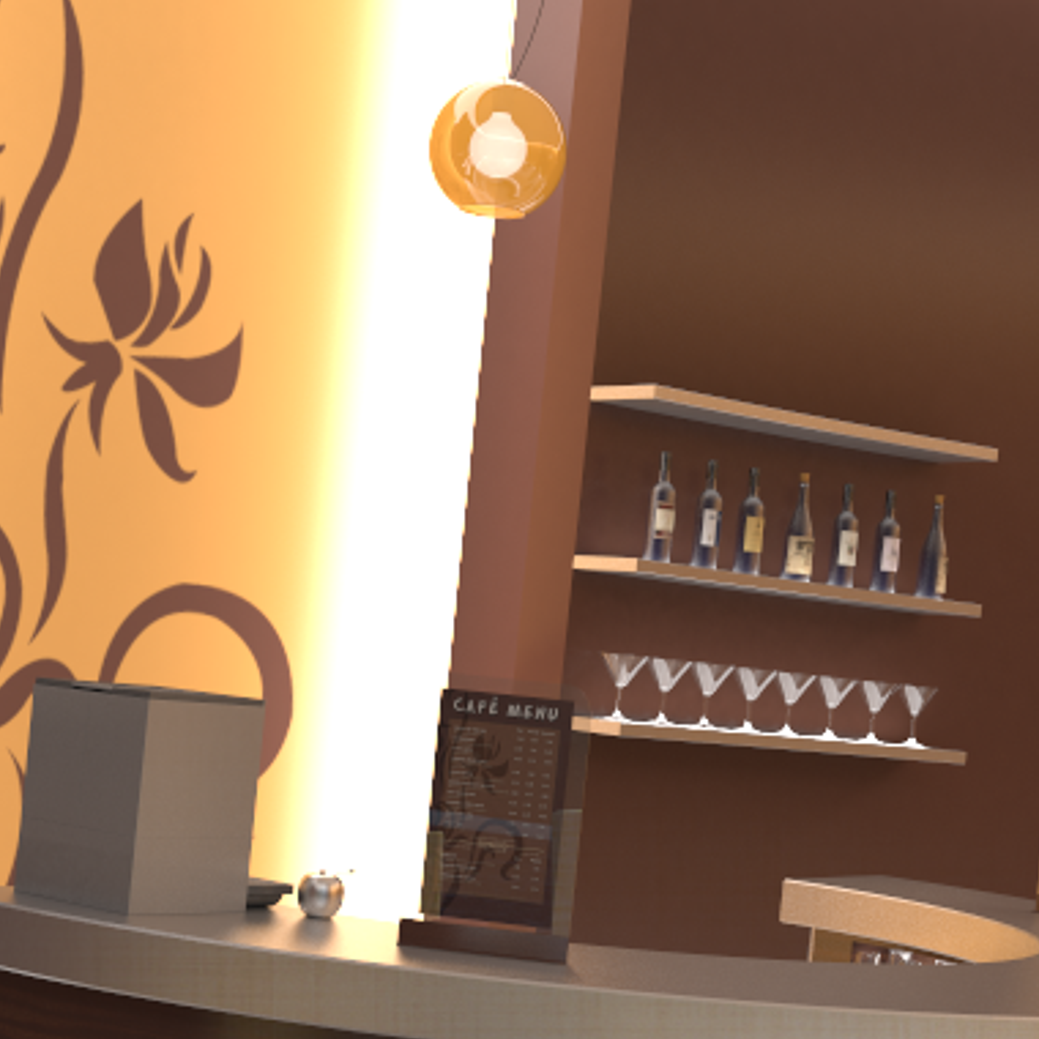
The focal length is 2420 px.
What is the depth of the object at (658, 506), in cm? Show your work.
Edges: (670, 457), (654, 562)
Actual size ≈ 28.1 cm
Size in pixels = √((670 - 654)² + (562 - 457)²) = 106 px
Depth = focal length · actual size / size in pixels = 2420 · 28.1 / 106 = 641.5 cm
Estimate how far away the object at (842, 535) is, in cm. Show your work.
Edges: (851, 485), (839, 587)
Actual size ≈ 28.8 cm
Size in pixels = √((851 - 839)² + (587 - 485)²) = 103 px
Depth = focal length · actual size / size in pixels = 2420 · 28.8 / 103 = 676.7 cm
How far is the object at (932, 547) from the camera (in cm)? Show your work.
Edges: (942, 497), (930, 598)
Actual size ≈ 29.4 cm
Size in pixels = √((942 - 930)² + (598 - 497)²) = 102 px
Depth = focal length · actual size / size in pixels = 2420 · 29.4 / 102 = 697.5 cm
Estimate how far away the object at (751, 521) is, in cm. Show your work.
Edges: (759, 469), (746, 574)
Actual size ≈ 28.8 cm
Size in pixels = √((759 - 746)² + (574 - 469)²) = 106 px
Depth = focal length · actual size / size in pixels = 2420 · 28.8 / 106 = 657.5 cm
